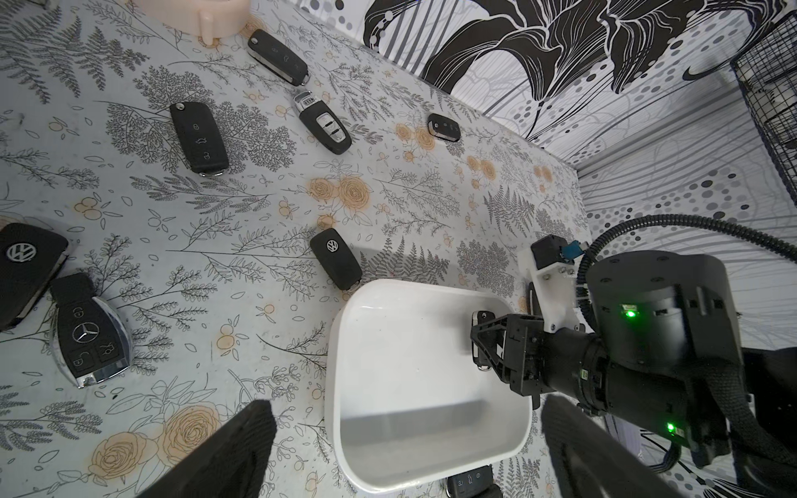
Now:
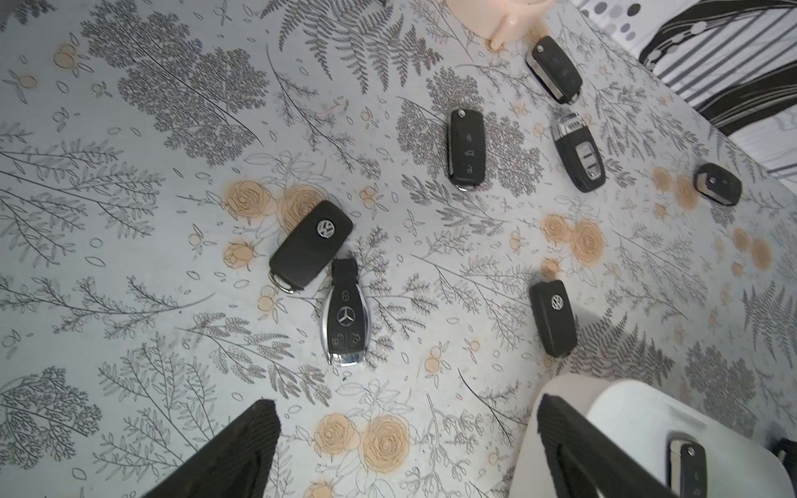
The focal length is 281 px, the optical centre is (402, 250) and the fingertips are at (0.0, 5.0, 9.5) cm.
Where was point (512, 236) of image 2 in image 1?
[281, 205]
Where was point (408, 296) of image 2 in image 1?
[176, 290]
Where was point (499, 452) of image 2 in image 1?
[321, 385]
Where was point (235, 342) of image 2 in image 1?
out of view
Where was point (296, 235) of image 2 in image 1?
out of view
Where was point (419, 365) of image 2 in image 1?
[210, 348]
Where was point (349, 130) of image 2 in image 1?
[35, 144]
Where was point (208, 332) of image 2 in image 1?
out of view
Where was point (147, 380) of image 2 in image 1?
out of view
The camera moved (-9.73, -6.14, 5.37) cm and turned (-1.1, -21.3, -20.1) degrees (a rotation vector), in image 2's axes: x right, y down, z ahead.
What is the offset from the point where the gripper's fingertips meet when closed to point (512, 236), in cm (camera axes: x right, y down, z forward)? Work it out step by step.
Match in image 1: (281, 205)
Lens distortion: small
With the camera's turn undone = (281, 205) rotated by (1.1, 21.3, 20.1) degrees = (412, 184)
Disparity in x = 412 - 512 = -100 px
Pixels from centre = 412 - 402 = 10 px
Depth = (focal length × move right - pixels from centre × move ahead) / disparity = (281 × (-9.73) - 10 × 5.37) / (-100) = (-2734.13 - 53.7) / (-100) = -2787.83 / (-100) = 27.9 cm
Right of the camera = (x - centre x) × depth / focal length = (512 - 402) × 27.9 / 281 = 10.9 cm
Down from the camera = (y - centre y) × depth / focal length = (236 - 250) × 27.9 / 281 = -1.4 cm
Offset = (right, down, depth) - fingertips = (10.9, -1.4, 27.9) - (0.0, 5.0, 9.5) = (10.9, -6.4, 18.4) cm
If I closed now, would that point be between the fingertips? no
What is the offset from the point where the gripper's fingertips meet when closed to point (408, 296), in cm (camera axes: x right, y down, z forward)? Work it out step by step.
Match in image 1: (176, 290)
Lens distortion: small
With the camera's turn undone = (176, 290) rotated by (1.1, 21.3, 20.1) degrees = (313, 229)
Disparity in x = 313 - 408 = -95 px
Pixels from centre = 313 - 402 = -89 px
Depth = (focal length × move right - pixels from centre × move ahead) / disparity = (281 × (-9.73) - (-89) × 5.37) / (-95) = (-2734.13 - (-477.93)) / (-95) = -2256.2 / (-95) = 23.7 cm
Right of the camera ≈ 0.5 cm
Down from the camera ≈ 3.6 cm
Offset = (right, down, depth) - fingertips = (0.5, 3.6, 23.7) - (0.0, 5.0, 9.5) = (0.5, -1.4, 14.2) cm
If I closed now, would that point be between the fingertips? no
